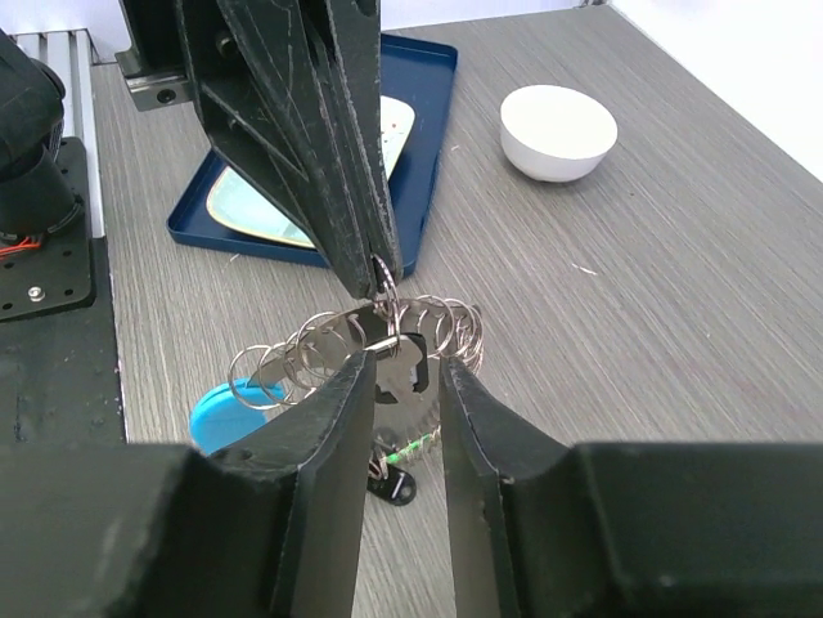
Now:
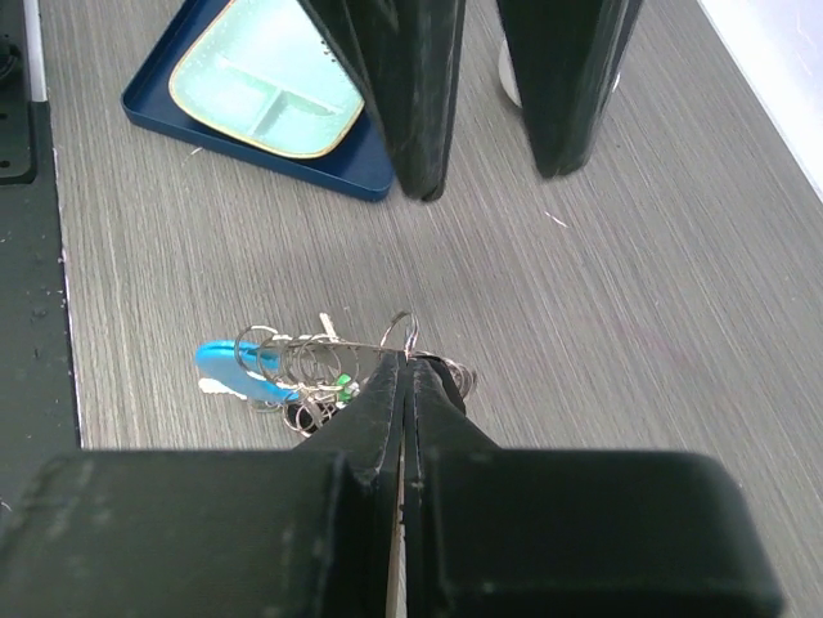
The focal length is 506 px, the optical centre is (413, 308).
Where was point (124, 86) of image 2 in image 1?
[169, 213]
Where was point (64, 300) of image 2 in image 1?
[120, 407]
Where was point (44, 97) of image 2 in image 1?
[102, 233]
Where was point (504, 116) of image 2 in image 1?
[515, 185]
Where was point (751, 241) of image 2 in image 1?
[794, 261]
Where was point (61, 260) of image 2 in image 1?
[117, 370]
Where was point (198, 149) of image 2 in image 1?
[236, 256]
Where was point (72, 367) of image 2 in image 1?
hidden
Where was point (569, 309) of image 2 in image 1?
[616, 353]
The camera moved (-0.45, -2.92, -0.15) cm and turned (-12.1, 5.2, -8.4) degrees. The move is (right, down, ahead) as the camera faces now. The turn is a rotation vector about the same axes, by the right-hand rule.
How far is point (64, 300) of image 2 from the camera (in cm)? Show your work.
Match in image 1: (120, 407)
Lens distortion: small
Without the rotation = (120, 407) rotated by (12.1, -5.2, 8.4) degrees = (54, 253)
Parallax in y = 253 - 300 = -47 px
Pixels from centre = 253 - 308 = -55 px
Depth = (focal length * move down - pixels from centre * move ahead) / parallax = (506 * (-2.92) - (-55) * (-0.15)) / (-47) = (-1477.52 - 8.25) / (-47) = -1485.77 / (-47) = 31.6 cm
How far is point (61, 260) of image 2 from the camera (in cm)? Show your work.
Match in image 1: (117, 370)
Lens distortion: small
Without the rotation = (117, 370) rotated by (12.1, -5.2, 8.4) degrees = (51, 213)
Parallax in y = 213 - 260 = -47 px
Pixels from centre = 213 - 308 = -95 px
Depth = (focal length * move down - pixels from centre * move ahead) / parallax = (506 * (-2.92) - (-95) * (-0.15)) / (-47) = (-1477.52 - 14.25) / (-47) = -1491.77 / (-47) = 31.7 cm
